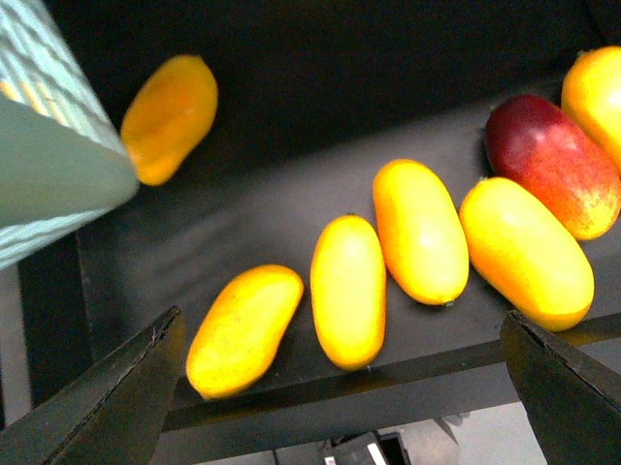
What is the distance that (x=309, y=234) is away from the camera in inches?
12.94

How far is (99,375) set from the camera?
0.237ft

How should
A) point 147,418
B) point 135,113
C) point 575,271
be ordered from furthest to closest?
point 135,113 > point 575,271 > point 147,418

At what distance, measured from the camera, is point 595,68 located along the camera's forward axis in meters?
0.256

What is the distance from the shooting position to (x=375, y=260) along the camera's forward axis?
0.888ft

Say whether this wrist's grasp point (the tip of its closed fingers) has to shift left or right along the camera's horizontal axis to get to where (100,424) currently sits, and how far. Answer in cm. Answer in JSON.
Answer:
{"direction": "left", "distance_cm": 4.4}

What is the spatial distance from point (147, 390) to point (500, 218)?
241 mm

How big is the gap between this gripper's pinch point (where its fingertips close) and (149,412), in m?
0.049

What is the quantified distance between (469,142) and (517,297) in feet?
0.440

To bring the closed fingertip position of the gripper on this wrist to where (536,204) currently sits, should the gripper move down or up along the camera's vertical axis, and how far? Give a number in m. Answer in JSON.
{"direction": "up", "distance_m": 0.044}

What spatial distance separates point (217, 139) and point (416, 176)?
18.5 centimetres

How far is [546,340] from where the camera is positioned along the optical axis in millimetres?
84

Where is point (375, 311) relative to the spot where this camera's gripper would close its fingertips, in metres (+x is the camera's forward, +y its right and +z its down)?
(0.165, 0.037, 0.029)

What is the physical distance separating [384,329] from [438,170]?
0.137 metres

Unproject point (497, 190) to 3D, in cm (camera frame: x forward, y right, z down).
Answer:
(25.8, 12.5, -3.2)

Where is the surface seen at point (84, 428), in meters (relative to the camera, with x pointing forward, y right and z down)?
(0.062, -0.037, 0.031)

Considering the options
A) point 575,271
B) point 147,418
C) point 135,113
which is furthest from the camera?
point 135,113

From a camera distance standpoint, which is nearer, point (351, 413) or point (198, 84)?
point (351, 413)

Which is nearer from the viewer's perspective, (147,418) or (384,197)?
(147,418)

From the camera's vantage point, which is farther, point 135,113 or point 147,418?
point 135,113

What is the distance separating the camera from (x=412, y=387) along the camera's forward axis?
0.787 feet

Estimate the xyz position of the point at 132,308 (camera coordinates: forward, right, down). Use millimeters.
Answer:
(343, -159, 64)

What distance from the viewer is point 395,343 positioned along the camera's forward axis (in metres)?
0.305

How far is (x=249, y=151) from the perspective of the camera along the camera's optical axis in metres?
0.349

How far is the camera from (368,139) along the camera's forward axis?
335mm

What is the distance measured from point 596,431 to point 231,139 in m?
0.333

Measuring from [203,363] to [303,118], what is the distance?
0.726 feet
